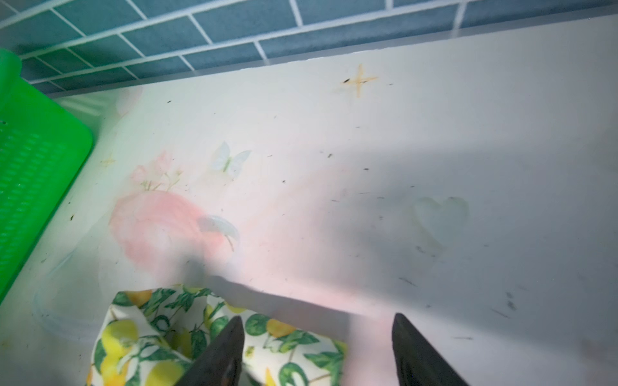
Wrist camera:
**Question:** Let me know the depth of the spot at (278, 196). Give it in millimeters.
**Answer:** Approximately 196 mm.

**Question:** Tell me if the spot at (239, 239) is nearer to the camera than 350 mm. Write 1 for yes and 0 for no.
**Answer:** 1

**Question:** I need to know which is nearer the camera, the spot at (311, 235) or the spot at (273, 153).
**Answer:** The closer one is the spot at (311, 235).

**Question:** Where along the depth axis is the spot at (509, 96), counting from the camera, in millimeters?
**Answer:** Close to 165 mm.

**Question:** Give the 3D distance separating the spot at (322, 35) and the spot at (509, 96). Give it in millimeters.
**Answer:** 189 mm

